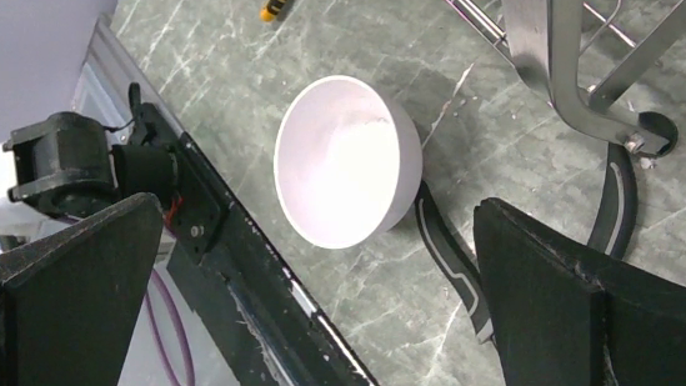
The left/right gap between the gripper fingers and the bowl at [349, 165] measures 1.3 centimetres to the right.
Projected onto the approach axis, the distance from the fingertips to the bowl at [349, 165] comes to 16.4 centimetres.
